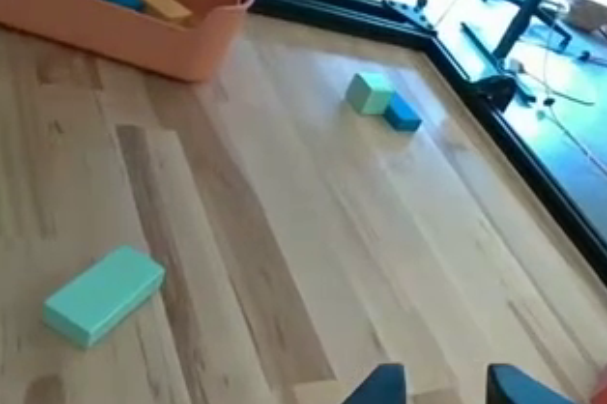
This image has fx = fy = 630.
1. A speaker who always confuses left and right asks for 'the right one' of the blue cube at [403, 116] and the light green block at [115, 287] in this picture. Which do they actually want, the blue cube at [403, 116] or the light green block at [115, 287]?
The light green block
2. After swapping the positions of the blue cube at [403, 116] and the light green block at [115, 287] in an editor, which side of the blue cube at [403, 116] is the light green block at [115, 287] on, right or left?
Right
3. Assuming they are the same real size, which would fill less of this camera's frame, the light green block at [115, 287] or the blue cube at [403, 116]?
The blue cube
4. Would the light green block at [115, 287] need a longer hook than the blue cube at [403, 116] to pull it in to the camera?
No
